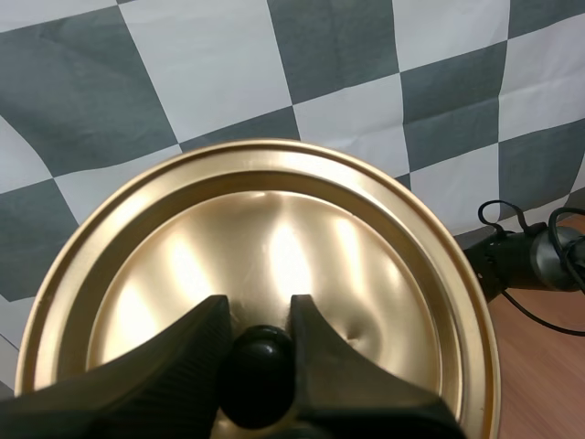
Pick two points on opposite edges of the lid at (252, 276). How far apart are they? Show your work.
Physical span ~ 16.1 cm
Edge pixels: (58, 257), (483, 299)
Span in pixels = sqrt((483 - 58)**2 + (299 - 257)**2) = 427 px
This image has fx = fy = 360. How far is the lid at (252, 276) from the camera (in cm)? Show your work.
Depth = focal length * physical span / span in pixels = 360 * 16.1 / 427 = 13.6 cm
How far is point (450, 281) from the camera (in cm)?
13.5
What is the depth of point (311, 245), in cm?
14.7
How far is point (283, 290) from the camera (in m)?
0.142
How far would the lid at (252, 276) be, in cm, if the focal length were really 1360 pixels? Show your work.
Depth = focal length * physical span / span in pixels = 1360 * 16.1 / 427 = 51.3 cm
